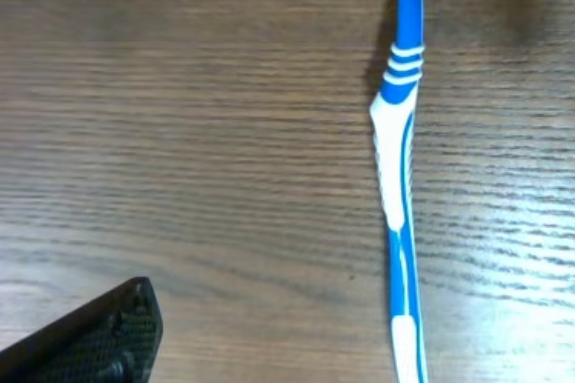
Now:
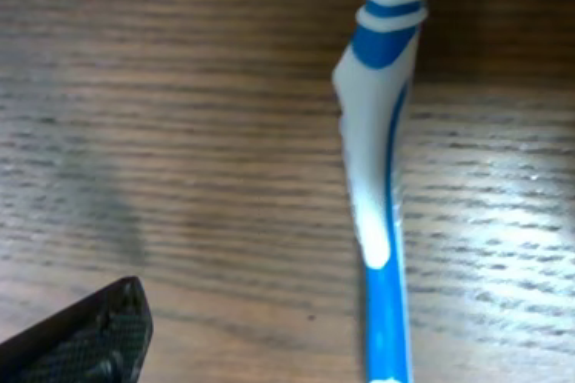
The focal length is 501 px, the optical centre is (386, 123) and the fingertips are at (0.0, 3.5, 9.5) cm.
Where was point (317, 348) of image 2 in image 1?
[355, 302]
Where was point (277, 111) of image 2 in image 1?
[332, 132]
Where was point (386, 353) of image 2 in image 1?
[403, 306]
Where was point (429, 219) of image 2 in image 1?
[430, 202]
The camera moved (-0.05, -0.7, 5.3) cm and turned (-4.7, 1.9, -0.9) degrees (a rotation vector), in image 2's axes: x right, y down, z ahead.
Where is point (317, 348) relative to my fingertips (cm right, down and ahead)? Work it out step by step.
In image 1: (355, 302)
Lens distortion: small
Without the rotation = (355, 302) rotated by (4.7, -1.9, 0.9) degrees = (337, 257)
Disparity in y = 257 − 348 = -91 px
Pixels from centre = 257 − 123 = 134 px
Depth = (focal length × move down − pixels from centre × move ahead) / disparity = (501 × (-0.7) − 134 × 5.3) / (-91) = (-350.7 − 710.2) / (-91) = -1060.9 / (-91) = 11.7 cm
Right of the camera = (x − centre x) × depth / focal length = (317 − 386) × 11.7 / 501 = -1.6 cm
Down from the camera = (y − centre y) × depth / focal length = (348 − 123) × 11.7 / 501 = 5.3 cm
From the fingertips = (right, down, depth) − fingertips = (-1.6, 5.3, 11.7) − (0.0, 3.5, 9.5) = (-1.6, 1.8, 2.2) cm
Between the fingers? no
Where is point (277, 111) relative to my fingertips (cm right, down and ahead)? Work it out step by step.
In image 1: (332, 132)
Lens distortion: small
Without the rotation = (332, 132) rotated by (4.7, -1.9, 0.9) degrees = (315, 90)
Disparity in x = 315 − 277 = 38 px
Pixels from centre = 315 − 386 = -71 px
Depth = (focal length × move right − pixels from centre × move ahead) / disparity = (501 × (-0.05) − (-71) × 5.3) / 38 = (-25.05 − (-376.3)) / 38 = 351.25 / 38 = 9.2 cm
Right of the camera = (x − centre x) × depth / focal length = (277 − 386) × 9.2 / 501 = -2.0 cm
Down from the camera = (y − centre y) × depth / focal length = (111 − 123) × 9.2 / 501 = -0.2 cm
From the fingertips = (right, down, depth) − fingertips = (-2.0, -0.2, 9.2) − (0.0, 3.5, 9.5) = (-2.0, -3.7, -0.3) cm
Between the fingers? no
